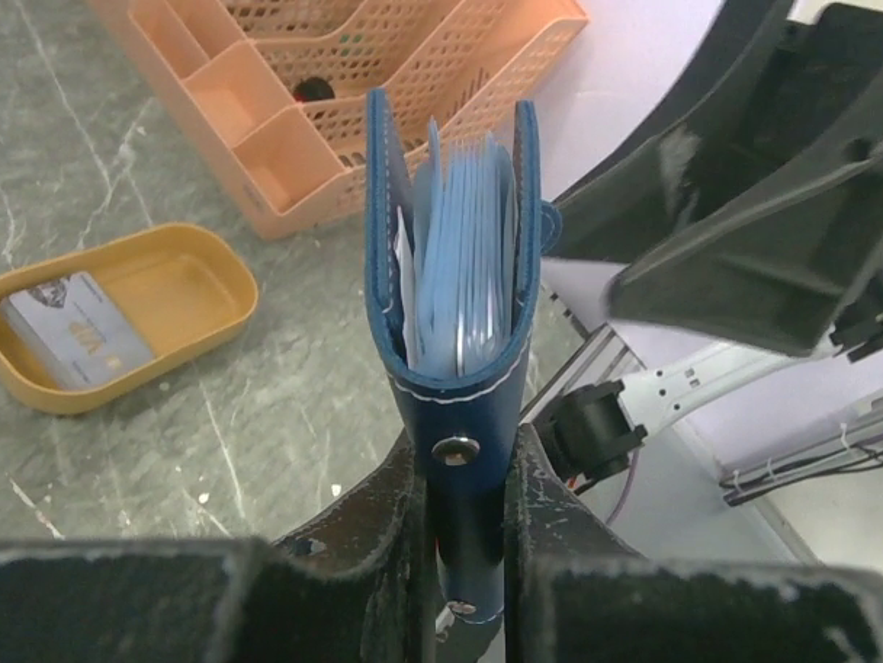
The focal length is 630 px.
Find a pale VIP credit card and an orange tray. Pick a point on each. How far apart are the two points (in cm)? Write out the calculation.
Pale VIP credit card: pixel (80, 335), depth ≈ 44.6 cm
Orange tray: pixel (169, 272), depth ≈ 53.1 cm
Gap across the image ≈ 5.8 cm
Depth gap = 53.1 - 44.6 = 8.5 cm
Total distance = sqrt(gap across the image^2 + depth gap^2) = sqrt(5.8^2 + 8.5^2) = 10.3 cm
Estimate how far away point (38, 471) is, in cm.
41.5
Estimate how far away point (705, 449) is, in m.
0.897
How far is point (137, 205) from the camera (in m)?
0.549
